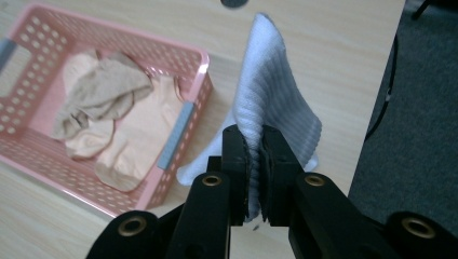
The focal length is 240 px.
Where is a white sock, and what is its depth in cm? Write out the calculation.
Pixel: (126, 160)
Edge pixels: (110, 185), (175, 84)
Span in pixels = sqrt((175 - 110)^2 + (185 - 84)^2) = 120 px
Physical span ≈ 17.2 cm
Depth = focal length * physical span / span in pixels = 240 * 17.2 / 120 = 34.4 cm
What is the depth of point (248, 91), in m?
0.101
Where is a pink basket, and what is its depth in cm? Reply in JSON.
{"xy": [54, 32], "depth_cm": 37.2}
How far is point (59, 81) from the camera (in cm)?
39.4
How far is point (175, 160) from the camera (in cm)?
30.7
